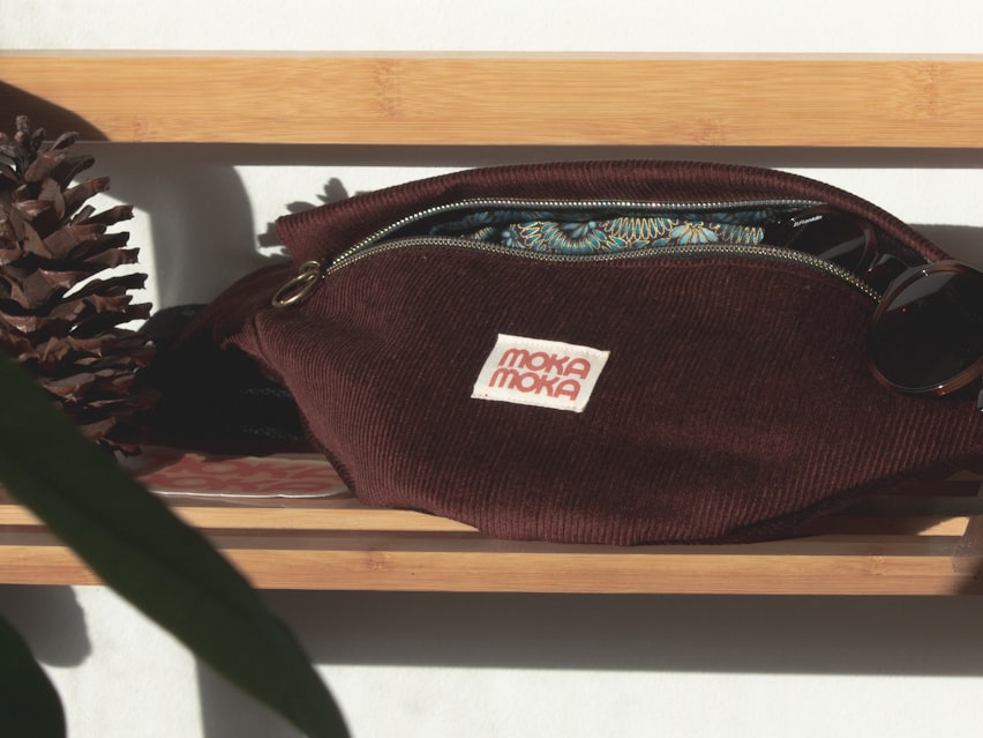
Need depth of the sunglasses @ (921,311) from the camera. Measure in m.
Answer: 0.727
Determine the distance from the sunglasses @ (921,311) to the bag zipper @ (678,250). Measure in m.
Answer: 0.105
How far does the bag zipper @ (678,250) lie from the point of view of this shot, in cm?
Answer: 78.1
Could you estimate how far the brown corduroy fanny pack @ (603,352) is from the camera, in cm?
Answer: 76.3
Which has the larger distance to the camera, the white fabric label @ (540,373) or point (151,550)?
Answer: white fabric label @ (540,373)
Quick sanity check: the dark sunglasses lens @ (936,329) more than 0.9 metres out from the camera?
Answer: nope
